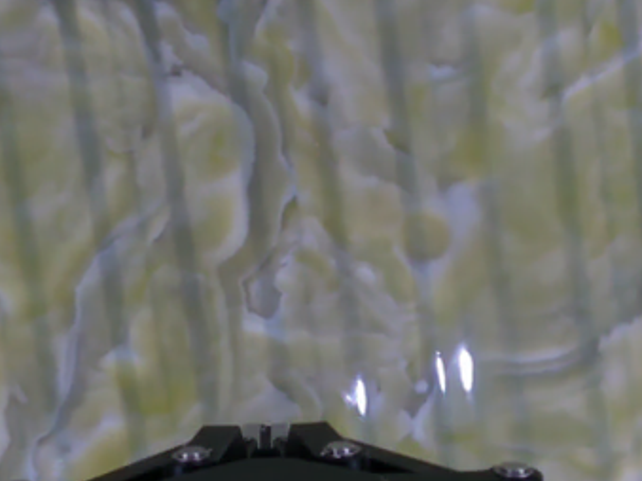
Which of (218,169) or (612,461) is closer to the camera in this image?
(218,169)

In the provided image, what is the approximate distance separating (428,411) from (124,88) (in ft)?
0.760

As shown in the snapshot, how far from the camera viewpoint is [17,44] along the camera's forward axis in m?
0.423

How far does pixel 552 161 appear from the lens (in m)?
0.447

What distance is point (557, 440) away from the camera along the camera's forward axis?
0.463 m

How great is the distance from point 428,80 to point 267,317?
0.484 feet

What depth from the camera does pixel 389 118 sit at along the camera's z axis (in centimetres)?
44.0

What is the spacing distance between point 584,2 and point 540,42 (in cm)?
2.9

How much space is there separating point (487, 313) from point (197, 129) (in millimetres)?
178

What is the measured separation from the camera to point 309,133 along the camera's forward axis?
43.8 cm

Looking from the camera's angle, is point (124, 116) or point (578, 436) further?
point (578, 436)

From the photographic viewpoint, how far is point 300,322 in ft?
1.470

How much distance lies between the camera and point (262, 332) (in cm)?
44.7

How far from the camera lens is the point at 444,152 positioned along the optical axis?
44.3 cm

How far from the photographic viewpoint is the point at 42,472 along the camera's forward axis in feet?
1.465

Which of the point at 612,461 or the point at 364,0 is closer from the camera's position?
the point at 364,0

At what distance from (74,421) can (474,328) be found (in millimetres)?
215

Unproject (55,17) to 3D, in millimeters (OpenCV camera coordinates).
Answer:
(-134, -112, 423)

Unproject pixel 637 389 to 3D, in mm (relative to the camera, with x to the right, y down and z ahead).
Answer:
(165, 78, 463)

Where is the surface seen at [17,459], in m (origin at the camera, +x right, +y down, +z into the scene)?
(-0.159, 0.115, 0.445)

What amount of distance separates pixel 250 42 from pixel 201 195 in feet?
0.270
